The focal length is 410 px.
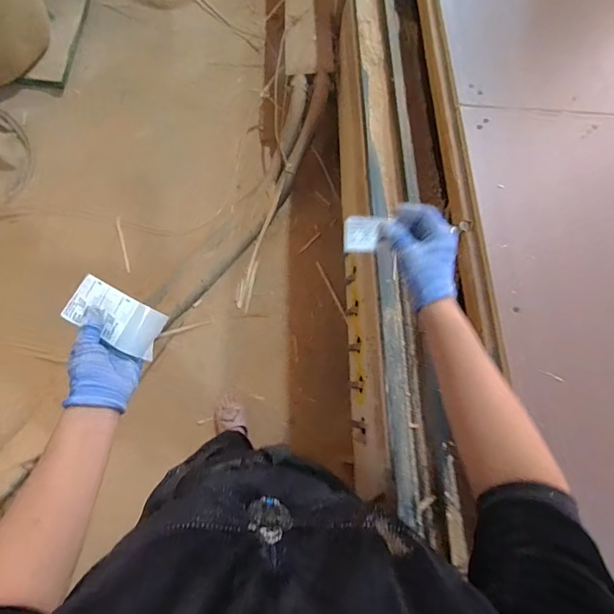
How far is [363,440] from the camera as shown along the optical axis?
1064 mm

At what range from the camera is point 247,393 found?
1.379 m

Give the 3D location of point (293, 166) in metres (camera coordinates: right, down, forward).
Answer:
(-0.052, -0.518, 1.524)

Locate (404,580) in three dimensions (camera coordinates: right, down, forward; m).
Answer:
(0.061, 0.172, 0.259)

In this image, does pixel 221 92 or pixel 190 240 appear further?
pixel 221 92

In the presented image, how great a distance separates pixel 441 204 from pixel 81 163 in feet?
4.661

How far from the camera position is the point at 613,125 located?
815mm

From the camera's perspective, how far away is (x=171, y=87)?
1.710m

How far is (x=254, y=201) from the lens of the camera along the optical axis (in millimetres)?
1554

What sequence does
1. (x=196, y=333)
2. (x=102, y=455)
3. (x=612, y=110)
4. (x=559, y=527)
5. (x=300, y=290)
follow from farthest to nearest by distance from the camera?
(x=300, y=290) → (x=196, y=333) → (x=612, y=110) → (x=102, y=455) → (x=559, y=527)

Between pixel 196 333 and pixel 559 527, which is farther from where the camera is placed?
pixel 196 333

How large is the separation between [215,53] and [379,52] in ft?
3.335

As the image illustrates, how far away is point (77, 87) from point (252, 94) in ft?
2.353

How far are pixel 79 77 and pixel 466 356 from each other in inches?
77.48

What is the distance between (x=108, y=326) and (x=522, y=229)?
67.0cm

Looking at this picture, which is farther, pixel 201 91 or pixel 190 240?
pixel 201 91

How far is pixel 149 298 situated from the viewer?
4.832ft

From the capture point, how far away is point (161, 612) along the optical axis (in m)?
0.231

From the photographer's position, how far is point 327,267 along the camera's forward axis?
156.6 centimetres

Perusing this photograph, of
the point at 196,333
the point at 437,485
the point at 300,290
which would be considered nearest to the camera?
the point at 437,485

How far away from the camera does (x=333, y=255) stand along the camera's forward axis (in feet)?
5.137

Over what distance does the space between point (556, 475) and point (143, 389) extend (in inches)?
49.99

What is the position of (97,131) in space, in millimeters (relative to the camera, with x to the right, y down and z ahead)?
(-835, -700, 1646)
